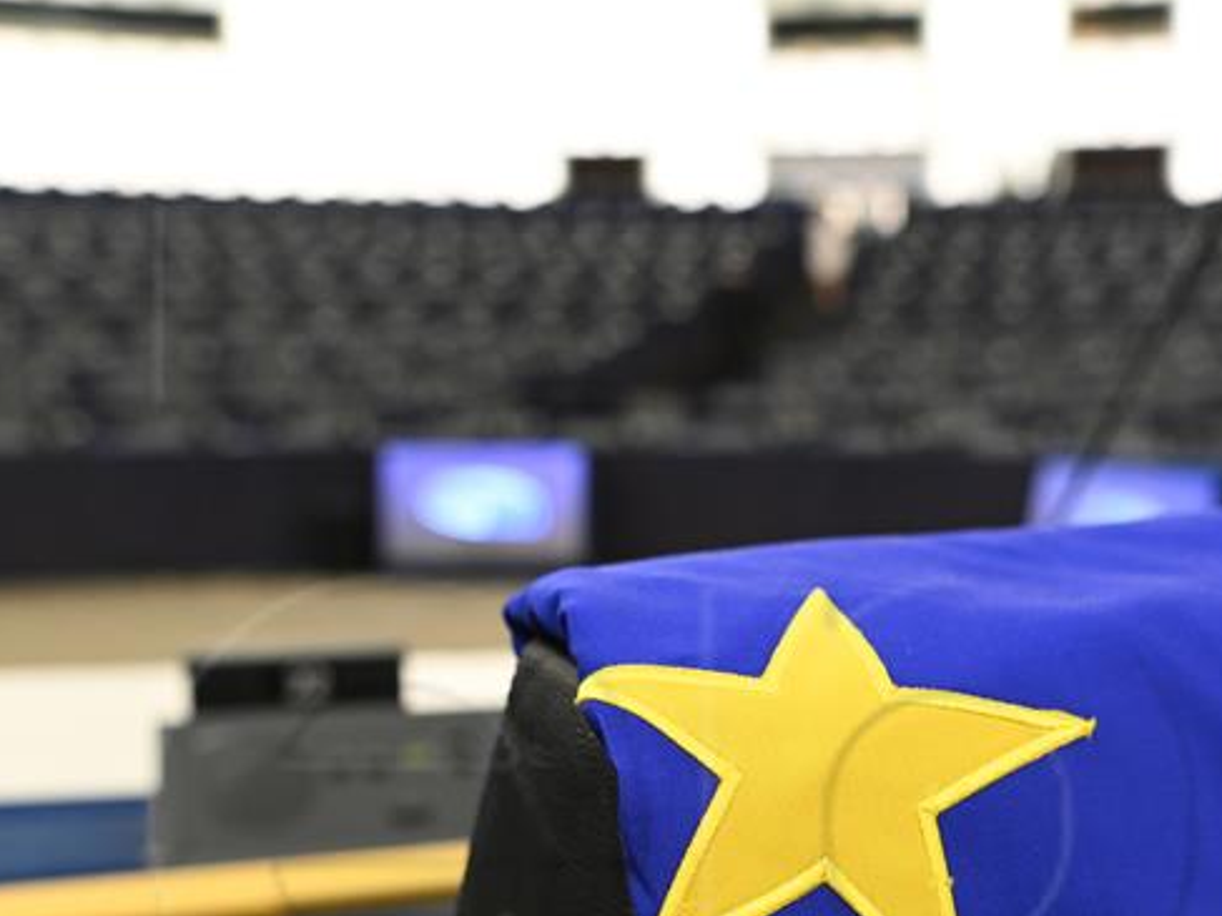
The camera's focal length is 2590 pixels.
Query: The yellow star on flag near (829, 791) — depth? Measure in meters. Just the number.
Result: 0.951
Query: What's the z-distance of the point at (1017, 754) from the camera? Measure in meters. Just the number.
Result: 0.972
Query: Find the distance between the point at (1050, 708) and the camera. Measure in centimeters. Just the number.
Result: 97.9
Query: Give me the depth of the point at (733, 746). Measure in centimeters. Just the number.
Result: 94.8
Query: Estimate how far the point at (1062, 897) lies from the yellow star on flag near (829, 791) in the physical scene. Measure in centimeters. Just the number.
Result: 9.7
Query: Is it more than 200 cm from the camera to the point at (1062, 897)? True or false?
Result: false
